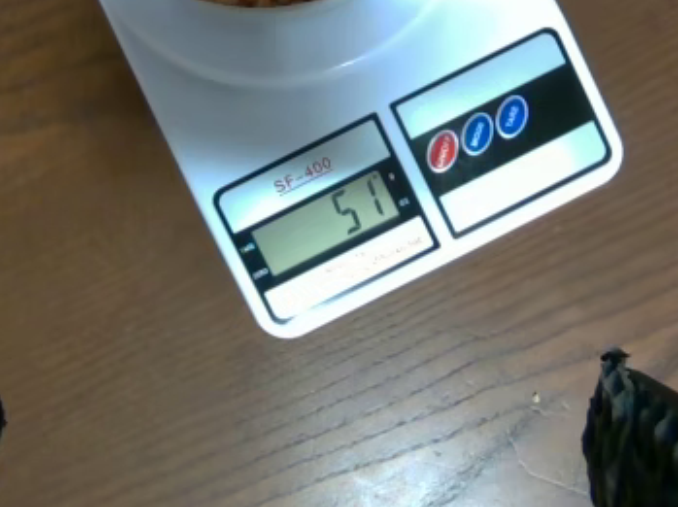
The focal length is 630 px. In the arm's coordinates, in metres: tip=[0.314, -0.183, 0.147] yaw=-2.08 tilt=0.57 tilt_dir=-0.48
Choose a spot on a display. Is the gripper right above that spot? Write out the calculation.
Display: pixel (354, 208)
Going straight down, the gripper lands at: (301, 315)
Error right in the image ≈ 0.019 m
Error up in the image ≈ 0.039 m
Image right, in the arm's axes = (cos(yaw), sin(yaw)) = (cos(-2.08), sin(-2.08)) = (-0.487, -0.873)
Image up, in the arm's axes = (-sin(yaw), cos(yaw)) = (0.873, -0.487)
Move = error right · image right + error up · image up = 0.019 · (-0.487, -0.873) + 0.039 · (0.873, -0.487) = (0.025, -0.036) m
Goal = tip + move = (0.314, -0.183) + (0.025, -0.036) = (0.339, -0.219) m
Length of the move = √(0.025² + (-0.036)²) = 0.044 m
Lined up (within 0.02 m)? 0.044 ≥ 0.02, so no
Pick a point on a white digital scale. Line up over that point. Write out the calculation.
White digital scale: pixel (372, 154)
Going straight down, the gripper lands at: (301, 315)
Error right in the image ≈ 0.026 m
Error up in the image ≈ 0.059 m
Image right, in the arm's axes = (cos(yaw), sin(yaw)) = (cos(-2.08), sin(-2.08)) = (-0.487, -0.873)
Image up, in the arm's axes = (-sin(yaw), cos(yaw)) = (0.873, -0.487)
Move = error right · image right + error up · image up = 0.026 · (-0.487, -0.873) + 0.059 · (0.873, -0.487) = (0.039, -0.051) m
Goal = tip + move = (0.314, -0.183) + (0.039, -0.051) = (0.353, -0.234) m
Length of the move = √(0.039² + (-0.051)²) = 0.064 m
Lined up already (within 0.02 m)? 0.064 ≥ 0.02, so no
